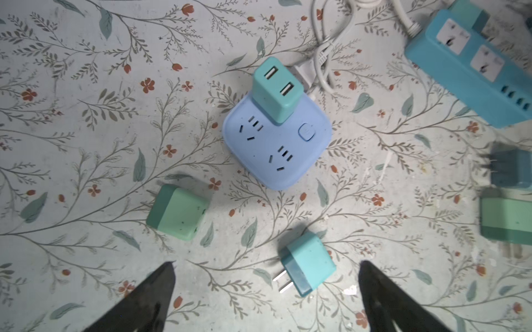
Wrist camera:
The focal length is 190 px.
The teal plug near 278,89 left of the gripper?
nope
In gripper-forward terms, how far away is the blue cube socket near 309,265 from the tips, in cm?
~6.1 centimeters
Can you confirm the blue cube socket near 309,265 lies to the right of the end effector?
yep
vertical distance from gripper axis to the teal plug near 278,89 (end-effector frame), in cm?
7.2 centimeters up
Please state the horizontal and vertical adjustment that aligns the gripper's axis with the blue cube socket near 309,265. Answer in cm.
4.4 centimeters right and 7.6 centimeters down
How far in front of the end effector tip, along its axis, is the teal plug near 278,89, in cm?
~10.0 centimeters
